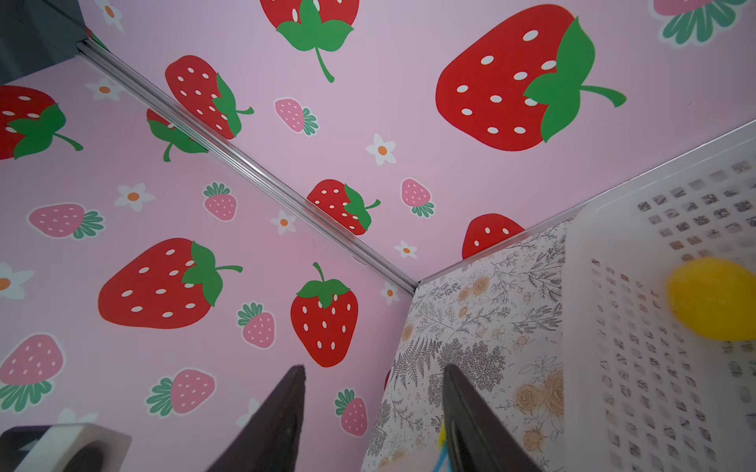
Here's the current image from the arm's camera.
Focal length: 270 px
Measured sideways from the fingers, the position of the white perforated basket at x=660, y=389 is 20.0cm right.
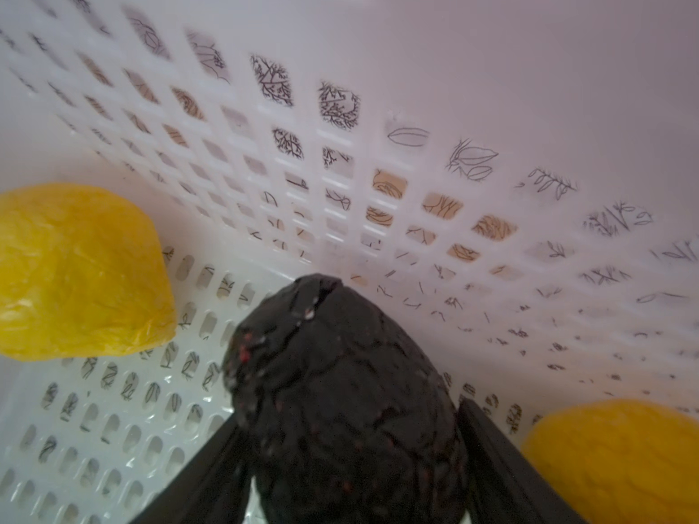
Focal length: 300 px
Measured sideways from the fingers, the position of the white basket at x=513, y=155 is 2.2cm right.
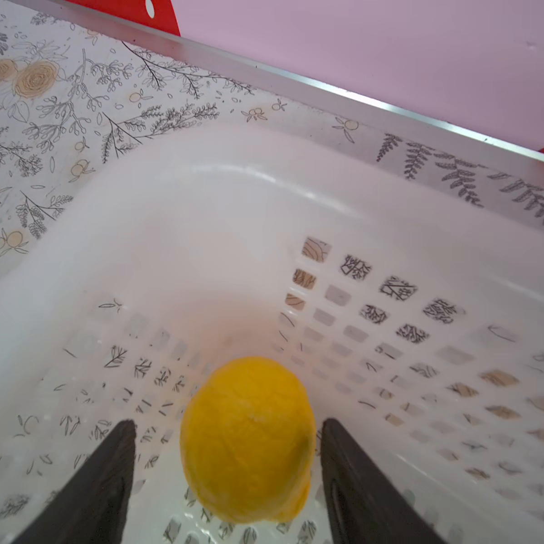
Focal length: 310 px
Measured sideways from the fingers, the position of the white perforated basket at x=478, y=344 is 6.0cm right.
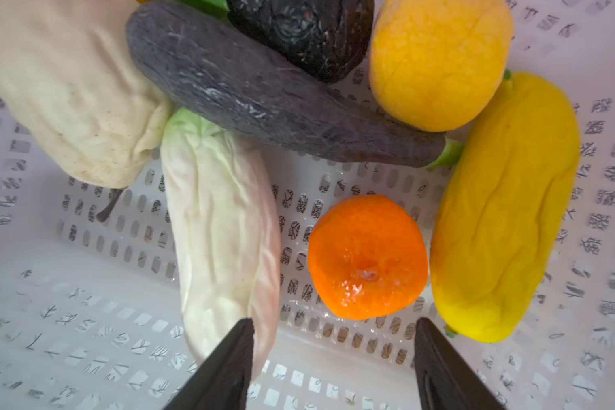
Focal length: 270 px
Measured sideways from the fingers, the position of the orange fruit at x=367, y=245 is 1.6cm right.
